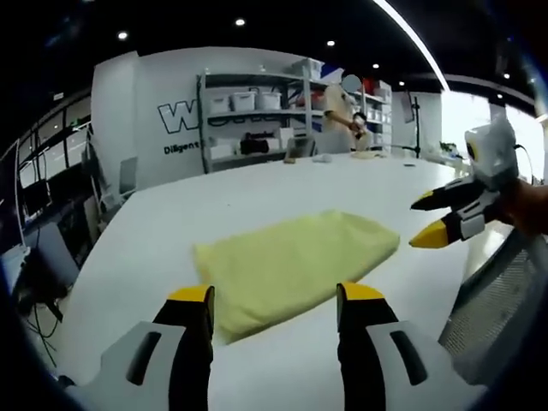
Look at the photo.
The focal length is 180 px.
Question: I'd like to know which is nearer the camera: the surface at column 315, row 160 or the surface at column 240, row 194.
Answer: the surface at column 240, row 194

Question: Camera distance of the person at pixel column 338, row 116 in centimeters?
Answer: 147.5 centimeters

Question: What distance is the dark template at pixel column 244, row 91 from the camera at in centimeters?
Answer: There isn't a dark template in this view.

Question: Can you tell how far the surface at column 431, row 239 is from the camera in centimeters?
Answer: 13.6 centimeters

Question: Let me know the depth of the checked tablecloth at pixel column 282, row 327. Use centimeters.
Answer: I can't tell, because I don't see any checked tablecloth.

